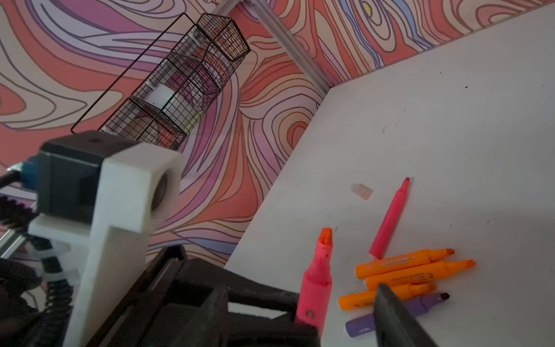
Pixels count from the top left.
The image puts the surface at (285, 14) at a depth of 0.72m.
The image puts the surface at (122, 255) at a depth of 0.13m.
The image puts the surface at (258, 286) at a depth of 0.15m.
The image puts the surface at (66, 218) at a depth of 0.11m.
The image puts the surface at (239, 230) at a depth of 0.74m.
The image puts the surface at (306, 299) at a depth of 0.13m.
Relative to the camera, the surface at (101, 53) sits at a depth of 0.58m.
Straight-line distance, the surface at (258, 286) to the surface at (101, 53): 0.65m.
